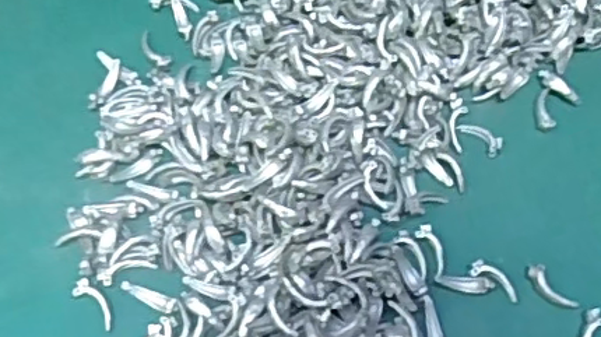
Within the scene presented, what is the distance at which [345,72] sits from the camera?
0.310 meters

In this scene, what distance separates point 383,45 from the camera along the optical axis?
0.317 m

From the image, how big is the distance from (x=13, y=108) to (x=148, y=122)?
56 mm

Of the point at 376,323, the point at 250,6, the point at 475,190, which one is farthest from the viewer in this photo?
the point at 250,6

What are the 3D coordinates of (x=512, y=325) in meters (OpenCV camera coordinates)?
(0.076, 0.056, 0.276)

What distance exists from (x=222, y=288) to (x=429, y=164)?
92mm

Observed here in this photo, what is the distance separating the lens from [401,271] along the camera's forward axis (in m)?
0.281

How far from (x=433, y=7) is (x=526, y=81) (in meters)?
0.049

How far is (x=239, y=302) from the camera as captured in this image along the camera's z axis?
0.270m

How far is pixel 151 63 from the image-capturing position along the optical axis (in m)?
0.318

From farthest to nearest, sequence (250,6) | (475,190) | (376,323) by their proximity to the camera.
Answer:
(250,6), (475,190), (376,323)

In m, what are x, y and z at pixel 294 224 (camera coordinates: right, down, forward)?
(-0.002, 0.020, 0.282)

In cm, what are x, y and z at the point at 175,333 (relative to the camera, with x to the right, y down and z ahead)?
(-4.3, 5.7, 27.1)

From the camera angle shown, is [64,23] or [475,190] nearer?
[475,190]

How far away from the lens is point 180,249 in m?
0.284

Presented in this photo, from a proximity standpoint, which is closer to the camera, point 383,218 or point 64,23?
point 383,218

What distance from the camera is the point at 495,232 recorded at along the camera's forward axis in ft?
0.951

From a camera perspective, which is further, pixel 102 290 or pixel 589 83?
pixel 589 83

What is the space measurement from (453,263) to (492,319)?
24 mm

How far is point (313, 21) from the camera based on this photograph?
1.049 ft

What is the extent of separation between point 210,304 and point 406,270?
7.1 cm

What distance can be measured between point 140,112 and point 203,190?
0.042m

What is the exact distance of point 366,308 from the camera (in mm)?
271
